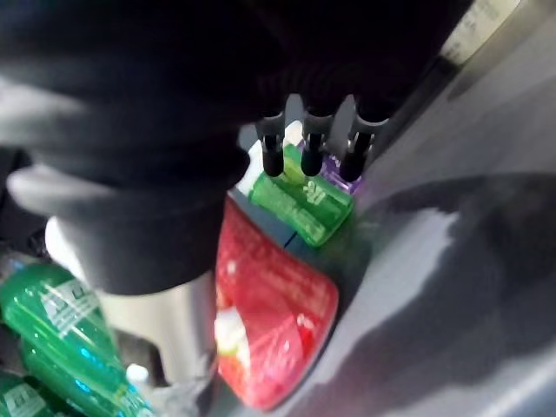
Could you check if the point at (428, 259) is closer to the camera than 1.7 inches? Nope.
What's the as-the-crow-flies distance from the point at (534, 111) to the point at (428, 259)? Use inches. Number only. 2.5
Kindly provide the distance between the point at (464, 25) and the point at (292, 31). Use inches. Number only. 9.3
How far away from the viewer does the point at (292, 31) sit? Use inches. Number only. 2.0
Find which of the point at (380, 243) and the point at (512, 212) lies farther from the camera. point at (380, 243)
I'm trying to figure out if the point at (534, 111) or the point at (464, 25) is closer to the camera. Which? point at (534, 111)
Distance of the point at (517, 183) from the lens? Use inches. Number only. 3.0
